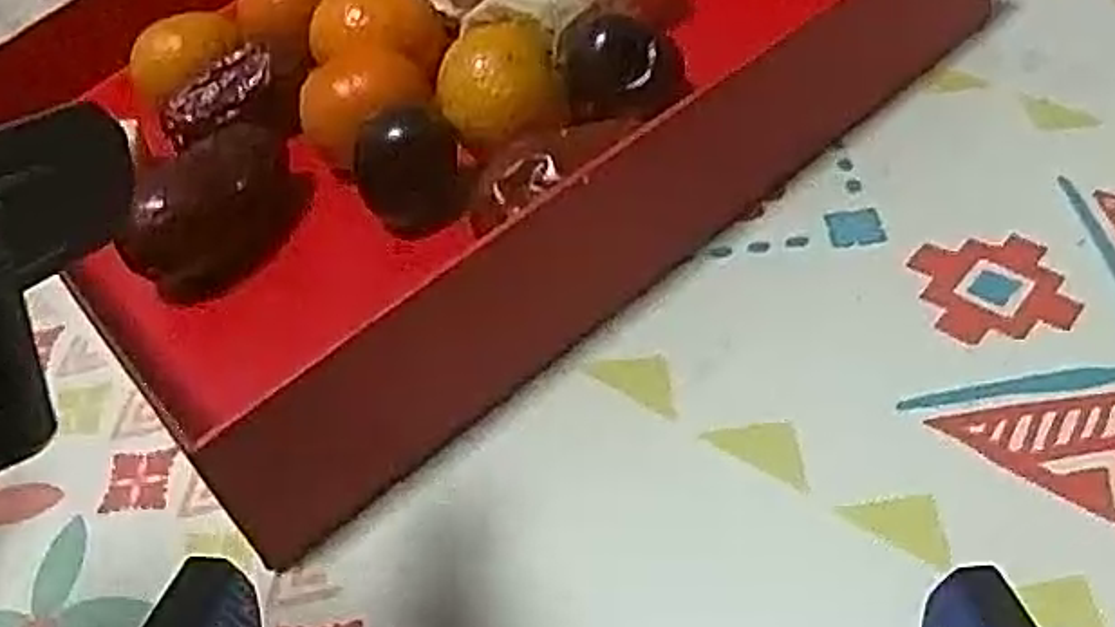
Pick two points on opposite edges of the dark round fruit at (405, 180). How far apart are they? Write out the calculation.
Actual span ≈ 2.9 cm
Endpoints: (405, 105), (405, 232)
Span in pixels = 232 − 105 = 127 px
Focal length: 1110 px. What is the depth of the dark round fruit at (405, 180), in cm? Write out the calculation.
Distance = focal length × actual span / span in pixels = 1110 × 2.9 / 127 = 25.3 cm
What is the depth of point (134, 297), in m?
0.26
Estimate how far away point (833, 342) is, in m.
0.21
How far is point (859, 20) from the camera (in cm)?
24.4
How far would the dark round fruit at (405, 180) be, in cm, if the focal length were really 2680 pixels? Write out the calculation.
Distance = focal length × actual span / span in pixels = 2680 × 2.9 / 127 = 61.2 cm
